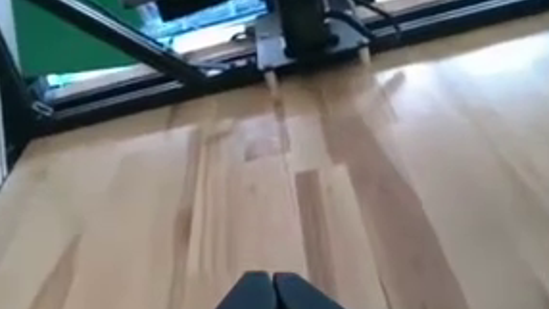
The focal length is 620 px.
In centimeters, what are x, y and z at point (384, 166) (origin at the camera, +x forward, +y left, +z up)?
(51.4, -8.8, -1.0)

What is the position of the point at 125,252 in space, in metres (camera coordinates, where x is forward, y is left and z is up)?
(0.488, 0.119, -0.078)

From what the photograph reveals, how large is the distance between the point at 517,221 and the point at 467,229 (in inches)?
1.24

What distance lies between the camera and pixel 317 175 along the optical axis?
52.5cm

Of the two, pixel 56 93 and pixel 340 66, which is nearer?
pixel 340 66

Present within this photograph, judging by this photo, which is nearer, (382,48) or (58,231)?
(58,231)

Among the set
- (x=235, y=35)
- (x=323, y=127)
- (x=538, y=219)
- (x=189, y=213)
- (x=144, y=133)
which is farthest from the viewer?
(x=235, y=35)

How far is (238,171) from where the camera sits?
559 millimetres

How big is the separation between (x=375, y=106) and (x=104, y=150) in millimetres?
291

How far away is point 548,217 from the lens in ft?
1.364

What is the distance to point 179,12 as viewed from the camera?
1040 millimetres

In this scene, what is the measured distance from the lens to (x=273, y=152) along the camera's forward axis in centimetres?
57.7

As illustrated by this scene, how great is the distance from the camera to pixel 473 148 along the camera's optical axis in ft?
1.664

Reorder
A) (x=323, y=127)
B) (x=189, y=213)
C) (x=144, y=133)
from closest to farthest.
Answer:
(x=189, y=213) → (x=323, y=127) → (x=144, y=133)

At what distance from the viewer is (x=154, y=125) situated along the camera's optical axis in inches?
27.47

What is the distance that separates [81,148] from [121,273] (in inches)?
10.57

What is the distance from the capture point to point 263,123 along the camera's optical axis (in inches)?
24.99

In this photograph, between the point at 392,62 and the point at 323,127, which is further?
the point at 392,62

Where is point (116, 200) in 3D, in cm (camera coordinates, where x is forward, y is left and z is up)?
(56.6, 14.7, -4.3)

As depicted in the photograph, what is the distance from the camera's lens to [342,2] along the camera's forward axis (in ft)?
2.652

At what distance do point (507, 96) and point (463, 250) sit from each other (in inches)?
8.32

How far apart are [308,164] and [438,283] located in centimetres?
18.9

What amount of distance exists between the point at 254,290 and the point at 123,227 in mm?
445
